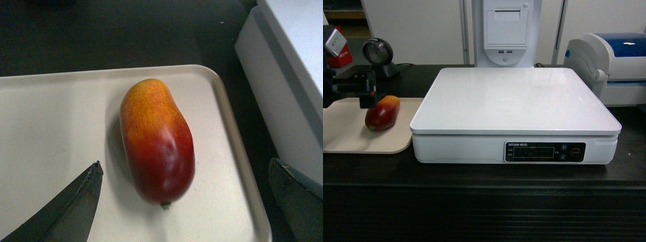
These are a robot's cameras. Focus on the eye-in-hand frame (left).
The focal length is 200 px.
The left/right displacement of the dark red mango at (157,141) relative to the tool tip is 0.016 m left.
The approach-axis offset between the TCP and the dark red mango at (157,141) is 0.051 m.
